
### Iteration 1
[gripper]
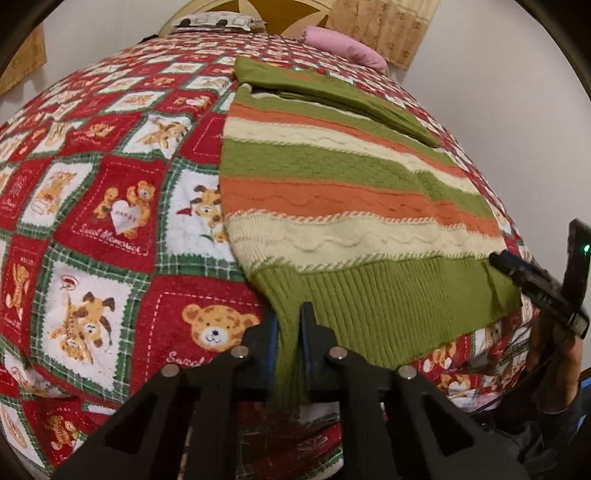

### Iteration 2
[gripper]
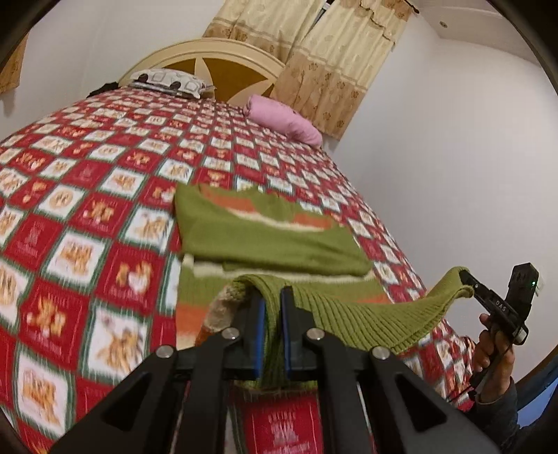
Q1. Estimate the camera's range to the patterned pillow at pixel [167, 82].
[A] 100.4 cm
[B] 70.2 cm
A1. [A]

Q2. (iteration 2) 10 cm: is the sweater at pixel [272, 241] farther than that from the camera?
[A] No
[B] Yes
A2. [B]

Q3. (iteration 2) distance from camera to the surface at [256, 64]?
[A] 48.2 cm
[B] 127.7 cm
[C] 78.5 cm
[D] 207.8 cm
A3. [B]

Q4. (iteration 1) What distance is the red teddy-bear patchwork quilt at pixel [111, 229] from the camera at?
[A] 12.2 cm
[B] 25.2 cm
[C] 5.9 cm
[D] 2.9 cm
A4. [A]

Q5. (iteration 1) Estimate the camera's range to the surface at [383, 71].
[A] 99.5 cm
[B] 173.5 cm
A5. [A]

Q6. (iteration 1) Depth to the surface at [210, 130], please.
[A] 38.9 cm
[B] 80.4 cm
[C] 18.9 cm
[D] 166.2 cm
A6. [C]

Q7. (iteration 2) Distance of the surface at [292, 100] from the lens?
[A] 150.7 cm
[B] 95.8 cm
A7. [A]

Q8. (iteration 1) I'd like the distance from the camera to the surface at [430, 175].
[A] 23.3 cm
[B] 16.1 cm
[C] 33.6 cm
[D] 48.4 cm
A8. [A]

